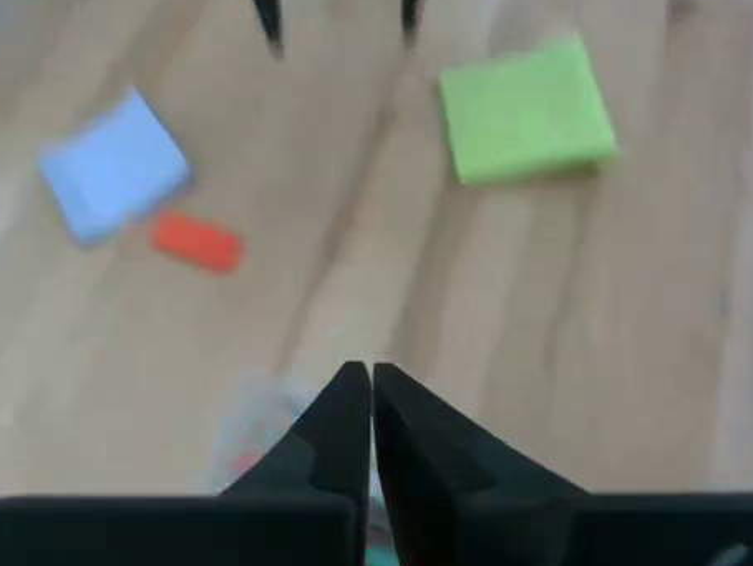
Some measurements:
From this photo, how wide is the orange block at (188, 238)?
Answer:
around 2.3 centimeters
